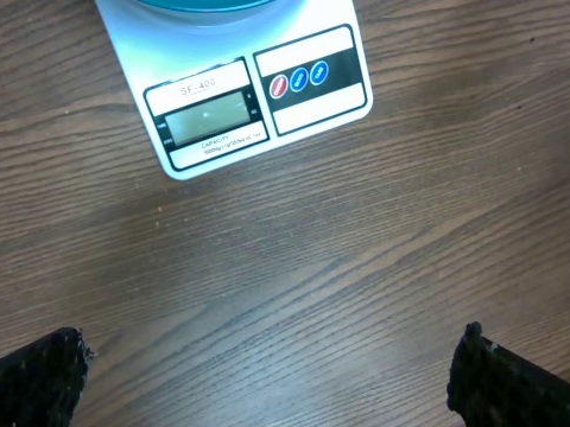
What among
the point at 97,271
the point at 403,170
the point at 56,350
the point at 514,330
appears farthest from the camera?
the point at 514,330

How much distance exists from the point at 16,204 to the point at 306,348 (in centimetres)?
23.8

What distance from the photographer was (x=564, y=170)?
1.077 feet

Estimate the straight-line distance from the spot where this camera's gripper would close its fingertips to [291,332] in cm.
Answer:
22.3

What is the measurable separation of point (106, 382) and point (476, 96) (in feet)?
1.178

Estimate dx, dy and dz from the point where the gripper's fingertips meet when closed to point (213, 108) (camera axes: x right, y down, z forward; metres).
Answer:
(-0.043, -0.101, 0.152)

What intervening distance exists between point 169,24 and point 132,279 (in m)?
0.174

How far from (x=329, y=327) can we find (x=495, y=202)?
0.172m

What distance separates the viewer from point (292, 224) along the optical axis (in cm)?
29.2

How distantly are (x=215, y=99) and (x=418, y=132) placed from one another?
156 mm

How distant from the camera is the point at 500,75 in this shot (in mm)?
301

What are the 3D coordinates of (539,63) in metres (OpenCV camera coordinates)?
(0.199, -0.118, 0.305)

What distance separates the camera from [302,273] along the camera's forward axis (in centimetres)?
30.1

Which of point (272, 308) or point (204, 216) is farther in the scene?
point (272, 308)

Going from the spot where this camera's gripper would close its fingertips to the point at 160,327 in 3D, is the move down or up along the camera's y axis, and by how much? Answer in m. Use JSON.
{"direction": "down", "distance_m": 0.053}

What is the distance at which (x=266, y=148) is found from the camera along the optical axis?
0.865ft

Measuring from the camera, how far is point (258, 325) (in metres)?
0.302

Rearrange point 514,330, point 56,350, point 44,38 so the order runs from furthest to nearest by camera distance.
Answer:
point 514,330, point 44,38, point 56,350

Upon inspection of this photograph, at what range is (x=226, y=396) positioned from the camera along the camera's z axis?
0.309 metres

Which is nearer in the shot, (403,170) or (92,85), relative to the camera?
(92,85)

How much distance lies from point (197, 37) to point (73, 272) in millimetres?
181

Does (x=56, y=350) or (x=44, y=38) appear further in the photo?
(x=44, y=38)

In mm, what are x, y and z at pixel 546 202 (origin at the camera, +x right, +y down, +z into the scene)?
(222, -10, 331)

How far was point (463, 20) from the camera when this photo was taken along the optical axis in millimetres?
288

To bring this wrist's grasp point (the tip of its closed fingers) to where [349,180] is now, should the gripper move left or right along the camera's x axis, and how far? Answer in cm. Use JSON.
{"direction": "right", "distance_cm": 5.2}

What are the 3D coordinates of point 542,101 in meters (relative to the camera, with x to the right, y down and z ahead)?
(0.206, -0.090, 0.312)

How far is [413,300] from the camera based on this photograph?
1.064 ft
